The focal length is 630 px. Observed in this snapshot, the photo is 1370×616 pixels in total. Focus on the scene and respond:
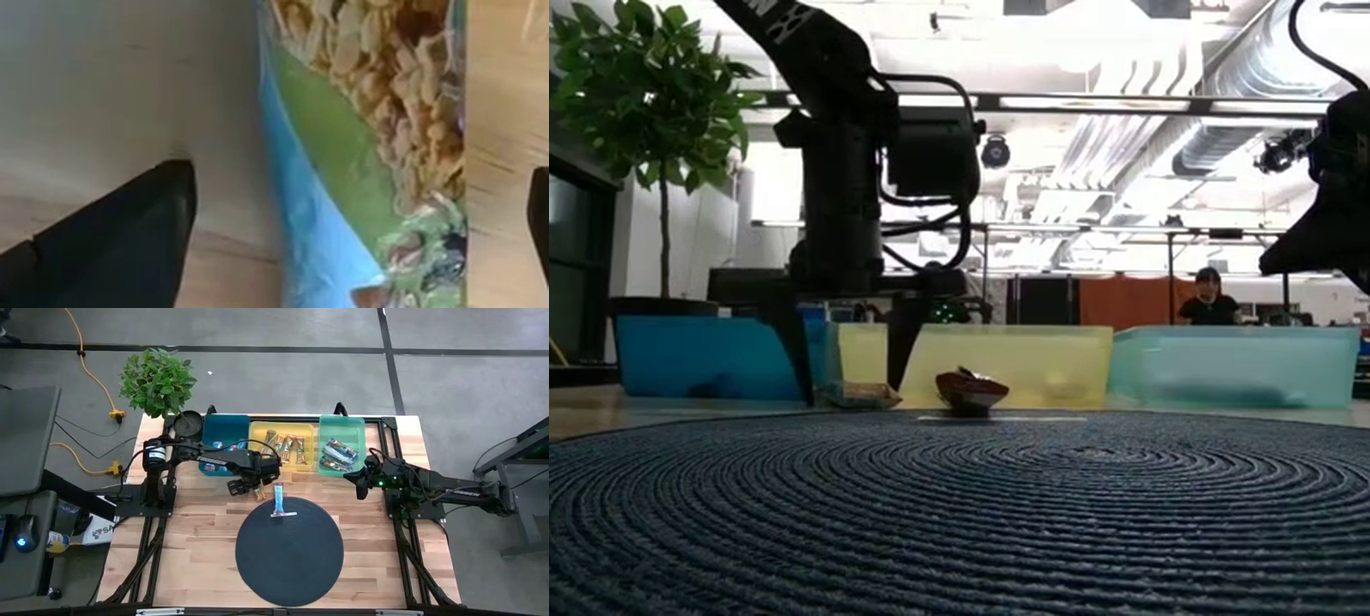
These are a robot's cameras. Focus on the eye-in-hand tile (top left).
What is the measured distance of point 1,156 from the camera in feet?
0.33

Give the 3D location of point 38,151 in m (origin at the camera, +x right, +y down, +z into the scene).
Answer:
(-0.037, -0.001, 0.101)

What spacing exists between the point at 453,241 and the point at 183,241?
4.2 centimetres

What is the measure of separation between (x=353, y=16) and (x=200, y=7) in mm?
27

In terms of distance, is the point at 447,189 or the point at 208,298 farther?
the point at 208,298

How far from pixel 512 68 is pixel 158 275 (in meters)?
0.06

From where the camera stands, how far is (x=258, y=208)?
107 millimetres

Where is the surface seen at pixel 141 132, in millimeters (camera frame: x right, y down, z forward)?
(-21, -4, 100)

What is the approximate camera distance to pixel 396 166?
0.08 meters

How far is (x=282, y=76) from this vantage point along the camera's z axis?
0.259 ft

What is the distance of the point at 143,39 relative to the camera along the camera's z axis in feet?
0.30

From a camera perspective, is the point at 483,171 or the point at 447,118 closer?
the point at 447,118

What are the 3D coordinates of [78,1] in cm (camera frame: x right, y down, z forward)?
(-2.8, -2.2, 9.0)

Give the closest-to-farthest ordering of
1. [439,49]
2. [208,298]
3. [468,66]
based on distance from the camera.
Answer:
[439,49] → [468,66] → [208,298]

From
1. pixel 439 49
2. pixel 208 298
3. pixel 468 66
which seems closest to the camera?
pixel 439 49

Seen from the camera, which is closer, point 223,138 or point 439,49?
point 439,49

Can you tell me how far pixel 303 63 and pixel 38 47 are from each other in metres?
0.04

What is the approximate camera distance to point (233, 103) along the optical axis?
98 millimetres

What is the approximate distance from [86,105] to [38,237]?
0.03 m

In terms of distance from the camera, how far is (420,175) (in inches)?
3.27

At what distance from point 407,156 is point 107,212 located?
0.04 m

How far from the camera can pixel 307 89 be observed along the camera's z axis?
78 millimetres

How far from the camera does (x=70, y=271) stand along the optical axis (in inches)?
2.75
